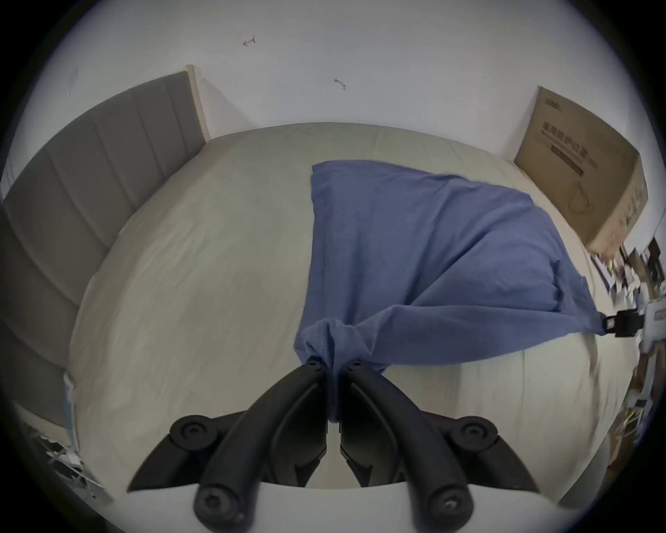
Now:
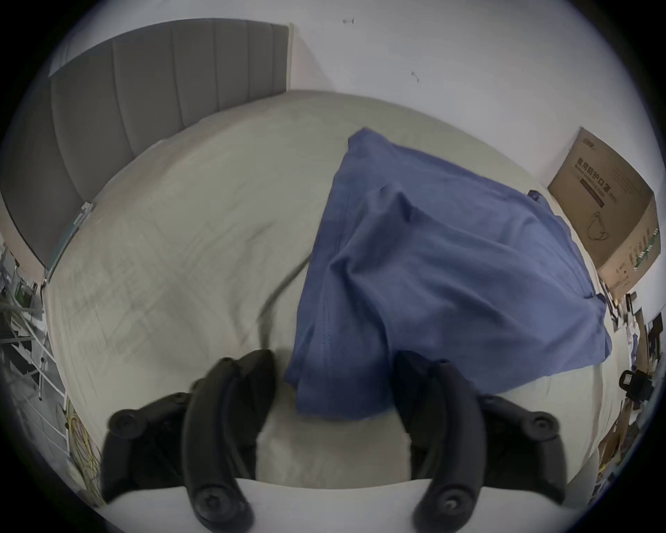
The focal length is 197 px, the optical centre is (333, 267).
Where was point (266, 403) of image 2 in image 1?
on the gripper
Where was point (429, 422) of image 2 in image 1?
on the gripper
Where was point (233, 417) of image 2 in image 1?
on the gripper
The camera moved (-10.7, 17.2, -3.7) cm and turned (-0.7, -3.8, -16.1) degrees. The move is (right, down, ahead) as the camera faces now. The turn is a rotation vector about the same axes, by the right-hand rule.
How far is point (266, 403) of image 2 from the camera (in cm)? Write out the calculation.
Same point in image 1: it moves with the camera, so can't triangulate
Depth ≈ 9.0 cm
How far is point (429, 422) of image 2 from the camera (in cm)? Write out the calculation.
Same point in image 1: it moves with the camera, so can't triangulate
Depth ≈ 6.3 cm
